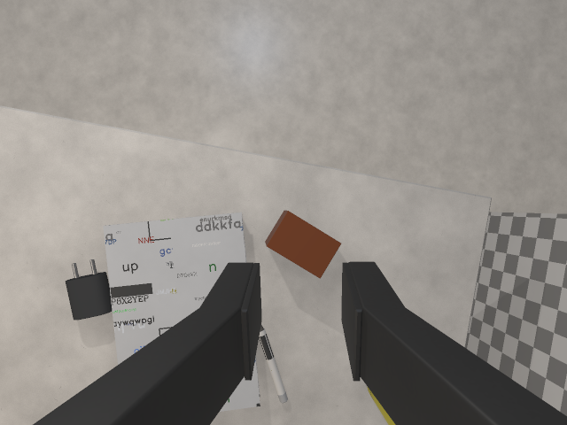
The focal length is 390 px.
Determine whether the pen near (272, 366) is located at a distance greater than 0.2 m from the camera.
Yes
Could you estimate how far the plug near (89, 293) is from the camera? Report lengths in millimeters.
406 mm
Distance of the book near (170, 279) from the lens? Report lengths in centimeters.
41.5 cm
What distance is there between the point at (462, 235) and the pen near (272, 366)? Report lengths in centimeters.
26.6 cm
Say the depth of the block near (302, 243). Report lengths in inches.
15.5 in
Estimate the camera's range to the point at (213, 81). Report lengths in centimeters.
125.7 cm
